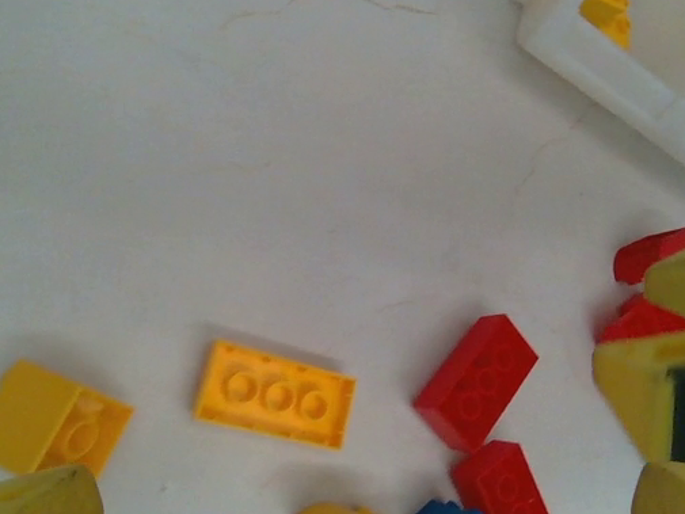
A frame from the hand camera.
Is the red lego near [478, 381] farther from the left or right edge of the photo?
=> left
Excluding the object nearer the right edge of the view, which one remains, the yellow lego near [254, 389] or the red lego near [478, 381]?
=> the yellow lego
